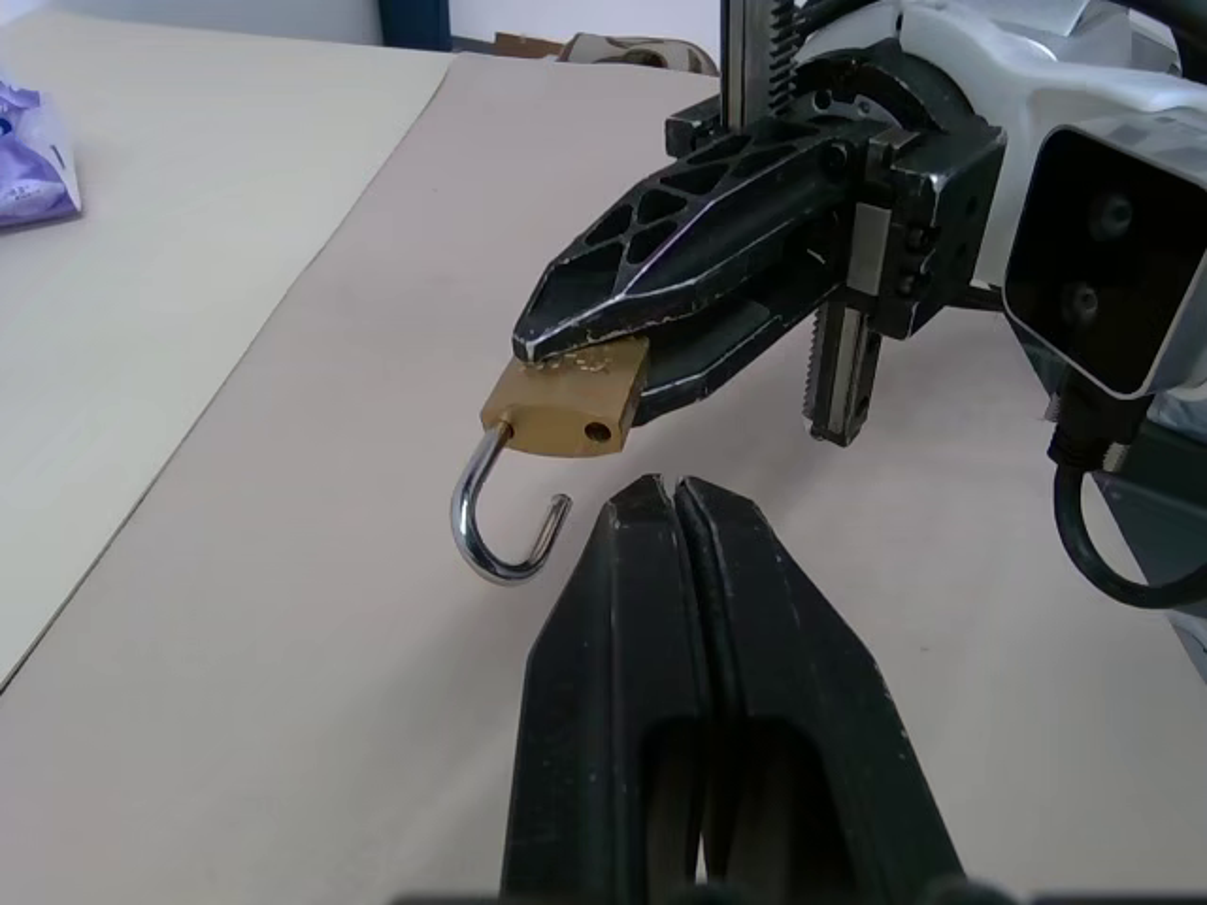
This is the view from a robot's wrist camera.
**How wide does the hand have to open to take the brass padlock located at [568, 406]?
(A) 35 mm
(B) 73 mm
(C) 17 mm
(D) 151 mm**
(C)

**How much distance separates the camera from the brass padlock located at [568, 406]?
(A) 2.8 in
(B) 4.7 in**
(B)

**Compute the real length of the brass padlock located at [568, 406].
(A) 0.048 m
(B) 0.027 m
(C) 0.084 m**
(B)

